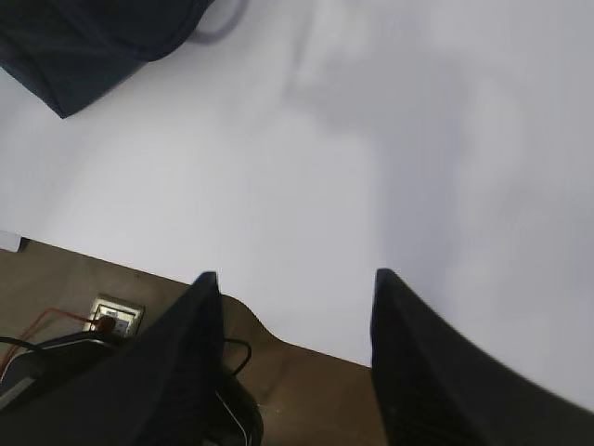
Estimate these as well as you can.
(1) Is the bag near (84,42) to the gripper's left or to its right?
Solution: left
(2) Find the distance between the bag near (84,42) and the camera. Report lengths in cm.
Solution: 40.0
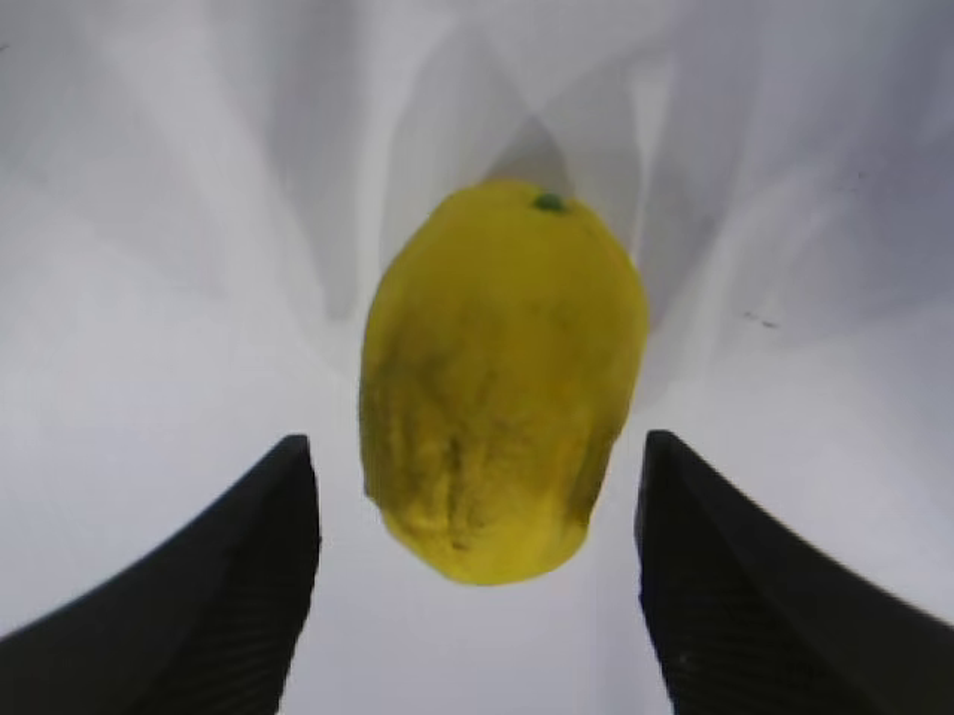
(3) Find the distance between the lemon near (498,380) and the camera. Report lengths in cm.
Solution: 9.9
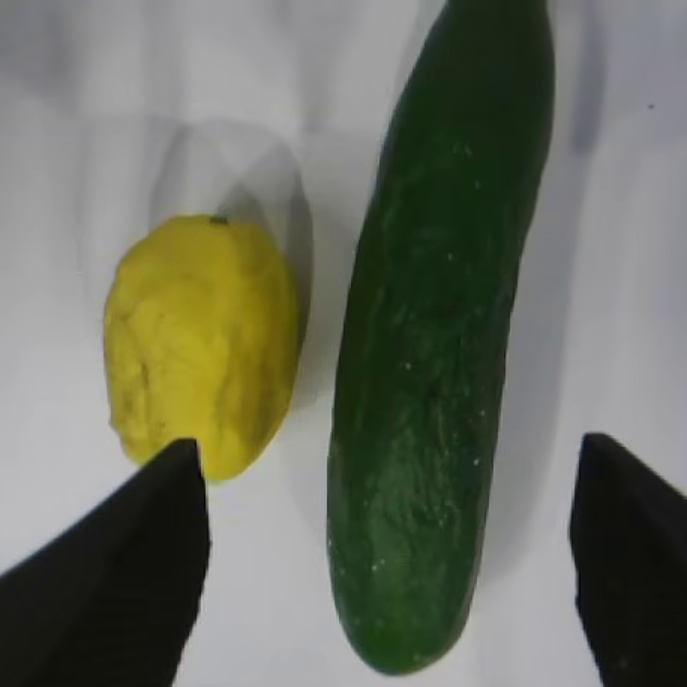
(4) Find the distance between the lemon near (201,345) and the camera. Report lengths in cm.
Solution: 16.3
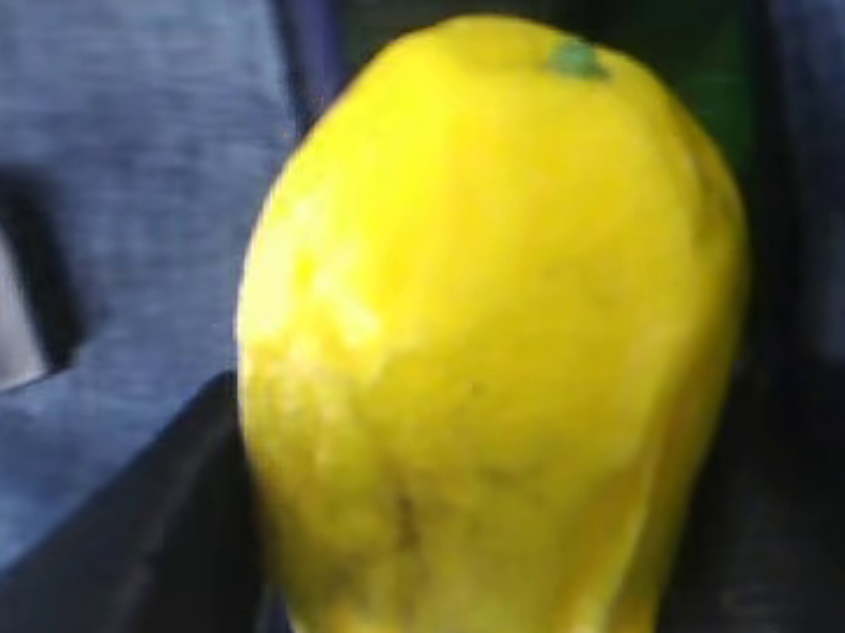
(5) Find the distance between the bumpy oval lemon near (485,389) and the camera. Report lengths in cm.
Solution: 8.8
